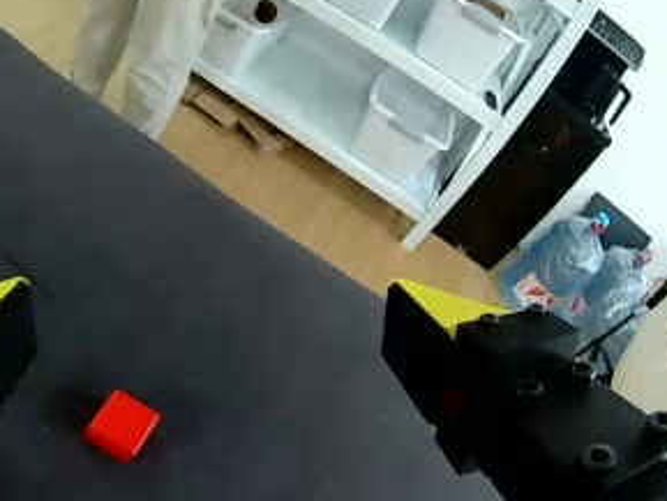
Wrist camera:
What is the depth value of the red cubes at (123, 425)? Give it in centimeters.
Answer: 24.2 centimeters.
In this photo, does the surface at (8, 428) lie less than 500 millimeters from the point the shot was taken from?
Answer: Yes.
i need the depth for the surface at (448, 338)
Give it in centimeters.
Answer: 9.5 centimeters.
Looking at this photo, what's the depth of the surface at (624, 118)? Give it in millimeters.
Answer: 1548 millimeters.
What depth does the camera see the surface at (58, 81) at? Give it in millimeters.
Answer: 391 millimeters.
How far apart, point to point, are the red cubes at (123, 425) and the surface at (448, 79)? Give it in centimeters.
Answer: 131.9 centimeters.
